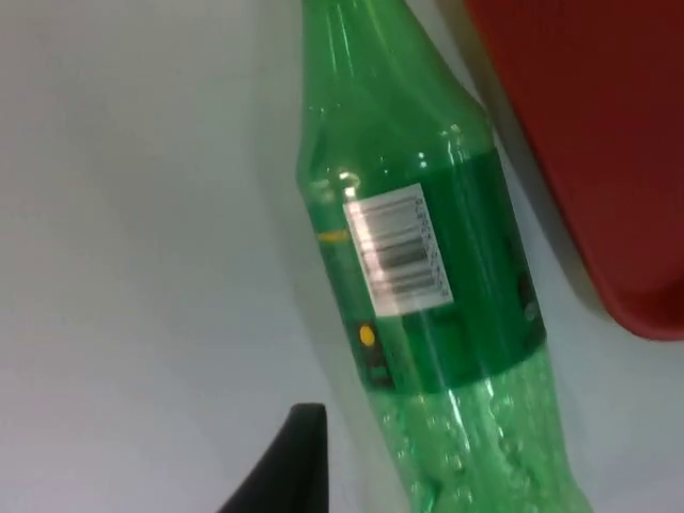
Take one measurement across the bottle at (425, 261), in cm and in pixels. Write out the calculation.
Physical size ≈ 5.7 cm
Edge pixels: (332, 286), (519, 237)
Size in the image = √((519 - 332)² + (286 - 237)²) = 193 px
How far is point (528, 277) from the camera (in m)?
0.198
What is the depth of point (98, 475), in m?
0.227
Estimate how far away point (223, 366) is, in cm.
23.0
